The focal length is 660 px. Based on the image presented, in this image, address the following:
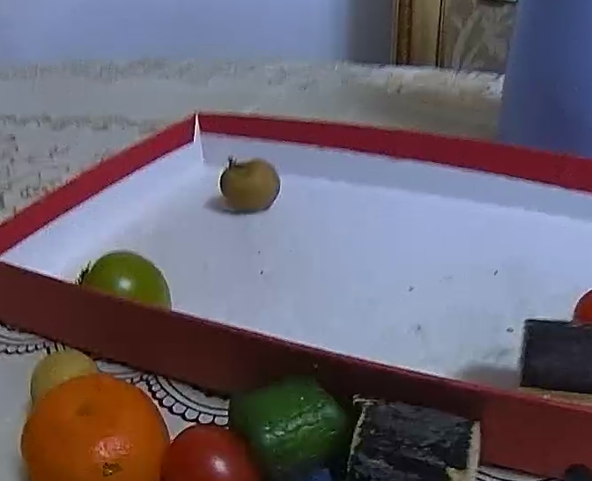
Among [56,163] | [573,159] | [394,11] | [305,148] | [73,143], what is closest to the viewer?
[573,159]

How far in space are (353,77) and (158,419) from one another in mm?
496

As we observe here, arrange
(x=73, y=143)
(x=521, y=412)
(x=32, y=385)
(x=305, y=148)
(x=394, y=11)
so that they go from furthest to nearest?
1. (x=394, y=11)
2. (x=73, y=143)
3. (x=305, y=148)
4. (x=32, y=385)
5. (x=521, y=412)

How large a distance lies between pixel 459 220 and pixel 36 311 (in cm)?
20.4

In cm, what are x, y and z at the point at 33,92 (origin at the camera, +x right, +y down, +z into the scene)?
(-29.9, -16.8, 68.4)

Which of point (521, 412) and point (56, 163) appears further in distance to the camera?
point (56, 163)

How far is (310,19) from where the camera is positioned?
3.588ft

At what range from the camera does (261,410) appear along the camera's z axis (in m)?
0.174

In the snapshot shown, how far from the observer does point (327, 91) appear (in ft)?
1.892

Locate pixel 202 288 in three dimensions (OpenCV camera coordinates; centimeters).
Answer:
(-4.0, 2.0, 28.0)

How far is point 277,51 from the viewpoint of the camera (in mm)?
1125

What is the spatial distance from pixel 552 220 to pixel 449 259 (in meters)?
0.071

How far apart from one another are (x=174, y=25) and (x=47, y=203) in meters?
0.904

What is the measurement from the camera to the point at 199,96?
590 mm

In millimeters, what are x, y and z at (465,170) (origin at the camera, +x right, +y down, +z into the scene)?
(88, -38, 339)

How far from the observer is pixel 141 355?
22.6 centimetres

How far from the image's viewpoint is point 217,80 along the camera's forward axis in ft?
2.109

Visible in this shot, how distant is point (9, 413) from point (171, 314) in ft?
0.249

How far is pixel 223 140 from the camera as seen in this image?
40.1 cm

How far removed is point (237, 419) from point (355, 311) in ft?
0.306

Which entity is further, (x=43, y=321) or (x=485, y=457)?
(x=43, y=321)

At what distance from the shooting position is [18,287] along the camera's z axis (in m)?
0.247

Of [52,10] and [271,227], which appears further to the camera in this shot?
[52,10]
